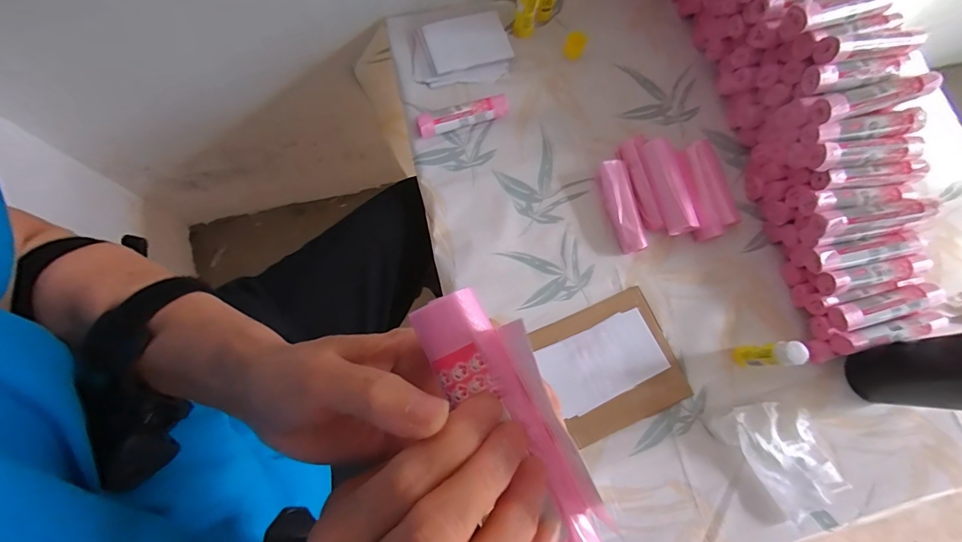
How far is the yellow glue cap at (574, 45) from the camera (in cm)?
59.6
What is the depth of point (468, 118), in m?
0.544
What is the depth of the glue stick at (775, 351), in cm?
47.6
